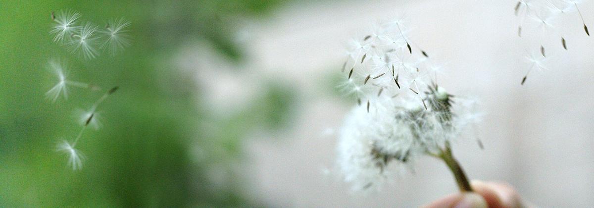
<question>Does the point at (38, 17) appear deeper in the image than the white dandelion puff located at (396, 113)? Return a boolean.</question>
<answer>true</answer>
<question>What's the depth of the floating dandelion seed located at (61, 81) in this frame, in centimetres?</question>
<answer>19.7 cm</answer>
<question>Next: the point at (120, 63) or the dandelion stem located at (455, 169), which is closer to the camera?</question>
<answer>the dandelion stem located at (455, 169)</answer>
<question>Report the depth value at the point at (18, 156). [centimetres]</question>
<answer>22.4 cm</answer>
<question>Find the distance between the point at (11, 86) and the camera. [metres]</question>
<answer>0.217 m</answer>
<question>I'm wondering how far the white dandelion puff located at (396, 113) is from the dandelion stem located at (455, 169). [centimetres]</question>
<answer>2.8 cm</answer>
